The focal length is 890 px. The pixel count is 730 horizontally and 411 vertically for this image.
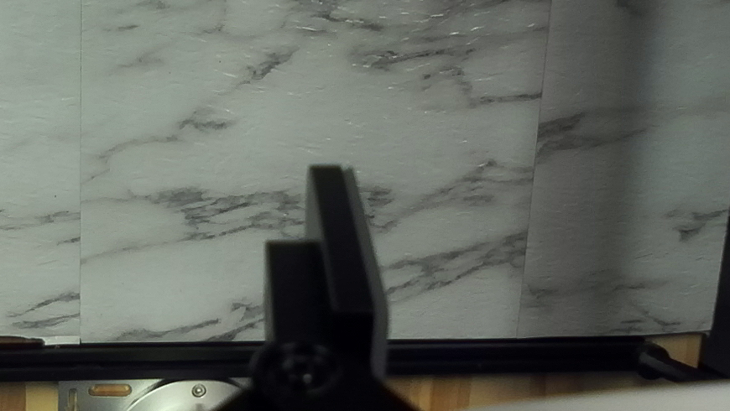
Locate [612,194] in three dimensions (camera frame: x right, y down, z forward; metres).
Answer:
(0.173, -0.008, 0.670)

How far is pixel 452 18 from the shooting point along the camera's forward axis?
60.8cm

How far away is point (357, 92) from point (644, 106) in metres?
0.21

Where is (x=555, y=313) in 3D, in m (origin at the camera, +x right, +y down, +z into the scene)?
(0.135, 0.078, 0.674)

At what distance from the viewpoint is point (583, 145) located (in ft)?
2.15

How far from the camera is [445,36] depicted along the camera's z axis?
60.9cm

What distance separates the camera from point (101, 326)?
574 mm

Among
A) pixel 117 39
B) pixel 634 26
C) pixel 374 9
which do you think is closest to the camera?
pixel 117 39

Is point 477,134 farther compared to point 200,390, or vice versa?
point 477,134

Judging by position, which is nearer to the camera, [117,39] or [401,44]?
[117,39]

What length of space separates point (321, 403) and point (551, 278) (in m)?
0.59

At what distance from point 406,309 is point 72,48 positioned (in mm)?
290

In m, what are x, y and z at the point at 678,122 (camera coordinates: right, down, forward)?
(0.218, -0.059, 0.674)

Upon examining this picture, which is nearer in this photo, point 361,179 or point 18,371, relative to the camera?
point 18,371

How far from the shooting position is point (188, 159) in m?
0.57

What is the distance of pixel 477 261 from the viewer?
0.65 m

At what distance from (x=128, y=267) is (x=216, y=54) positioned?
5.94 inches

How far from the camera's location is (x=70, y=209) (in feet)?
1.82

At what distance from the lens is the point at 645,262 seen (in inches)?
27.12

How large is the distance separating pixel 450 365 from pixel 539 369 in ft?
0.22

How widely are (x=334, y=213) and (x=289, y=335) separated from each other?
0.02m

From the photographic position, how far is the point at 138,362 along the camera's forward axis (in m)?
0.58

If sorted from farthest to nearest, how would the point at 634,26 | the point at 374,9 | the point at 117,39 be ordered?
the point at 634,26 → the point at 374,9 → the point at 117,39
